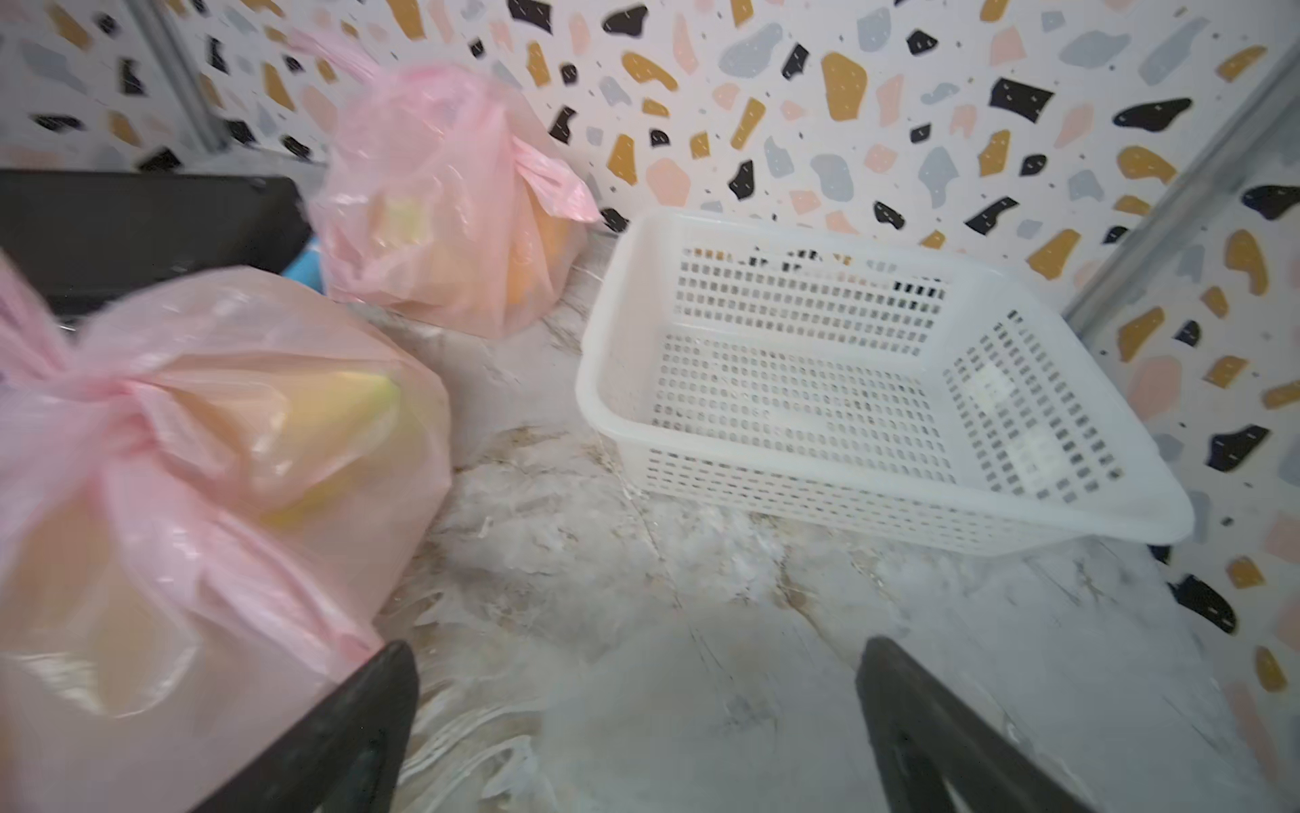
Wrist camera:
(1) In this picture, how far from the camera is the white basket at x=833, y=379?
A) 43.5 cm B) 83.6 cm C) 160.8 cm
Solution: A
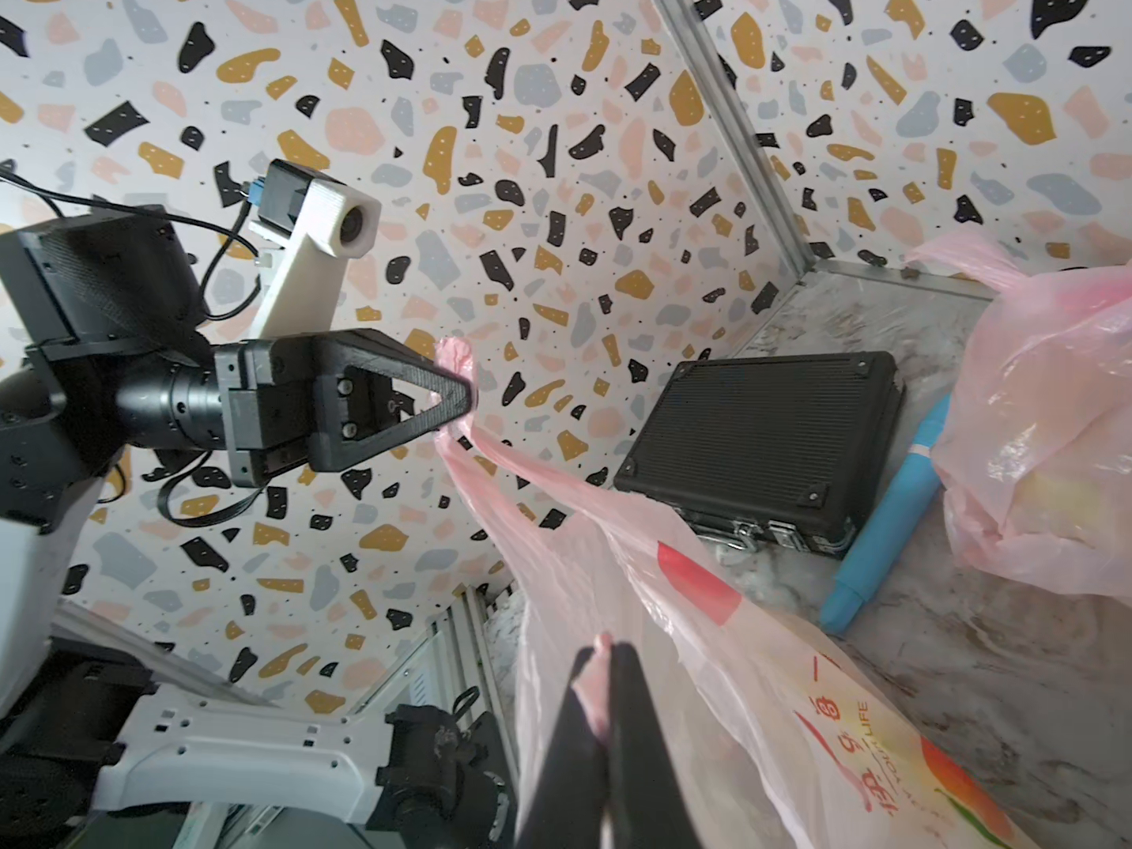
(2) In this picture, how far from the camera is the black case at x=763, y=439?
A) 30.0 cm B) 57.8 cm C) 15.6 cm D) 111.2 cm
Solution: B
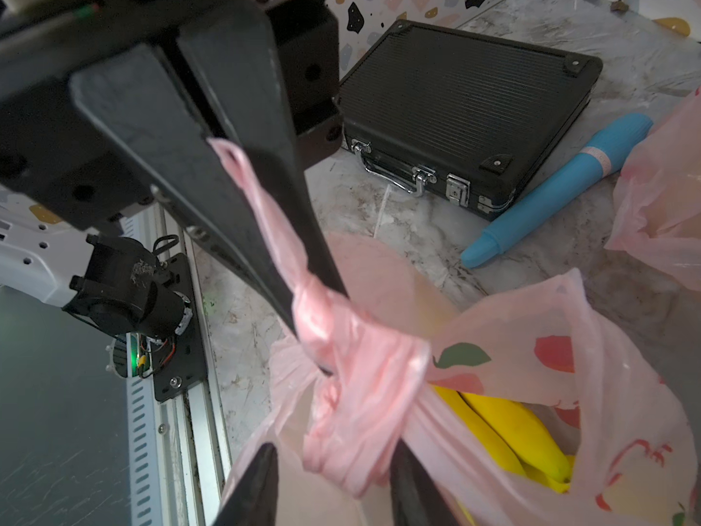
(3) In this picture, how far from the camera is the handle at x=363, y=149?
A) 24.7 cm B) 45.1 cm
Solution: B
